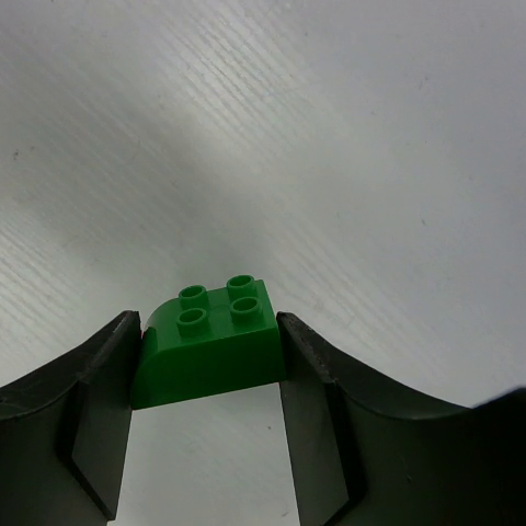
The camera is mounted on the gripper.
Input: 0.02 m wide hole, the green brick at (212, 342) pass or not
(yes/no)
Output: no
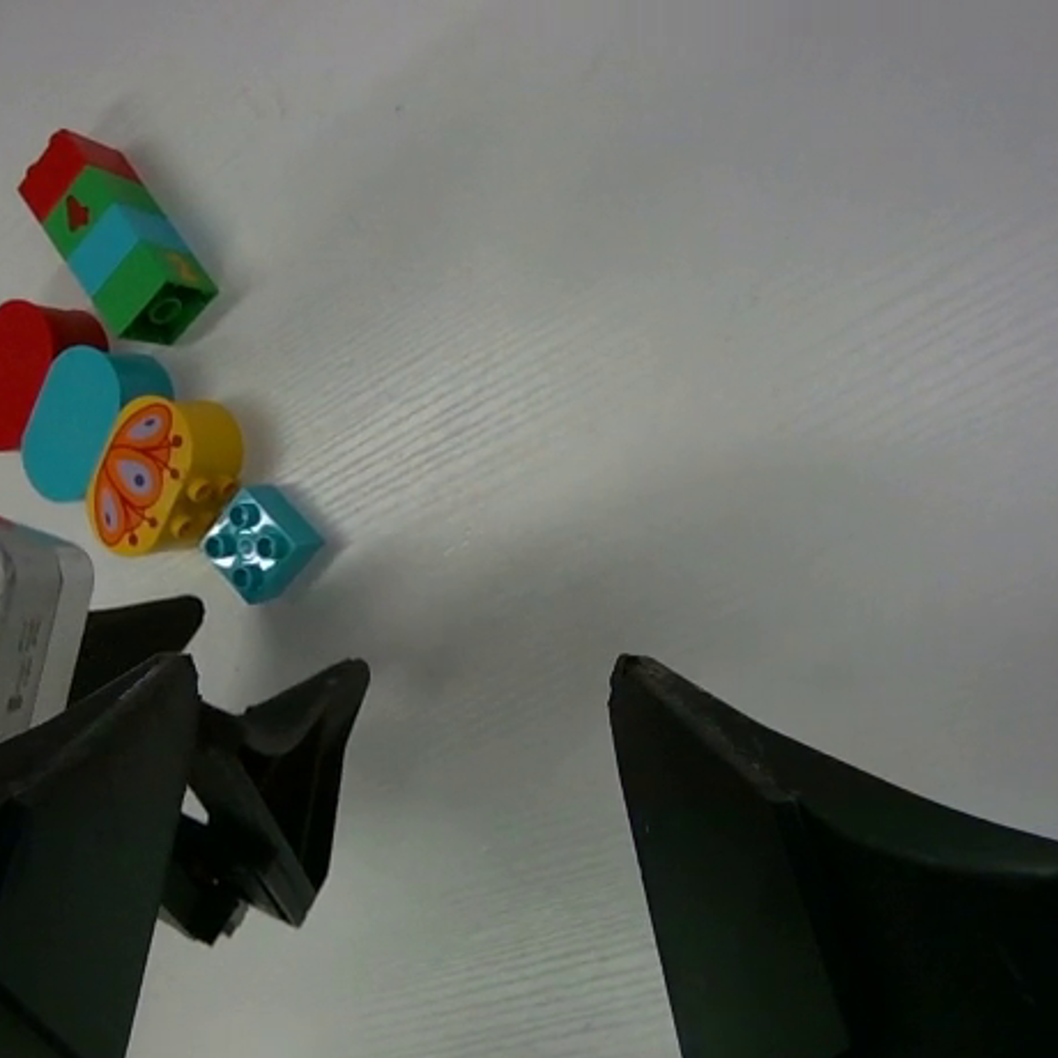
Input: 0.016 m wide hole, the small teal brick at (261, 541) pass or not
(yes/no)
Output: no
